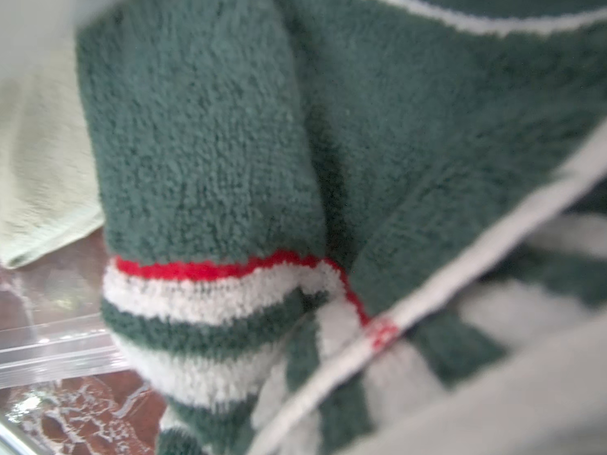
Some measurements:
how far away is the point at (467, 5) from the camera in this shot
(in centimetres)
about 7 centimetres
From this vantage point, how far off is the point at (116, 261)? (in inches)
about 2 inches
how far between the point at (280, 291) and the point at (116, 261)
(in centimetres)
about 4 centimetres
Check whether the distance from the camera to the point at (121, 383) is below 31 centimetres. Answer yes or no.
yes
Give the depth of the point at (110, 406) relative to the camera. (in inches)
about 7 inches
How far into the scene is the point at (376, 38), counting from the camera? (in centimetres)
about 7 centimetres
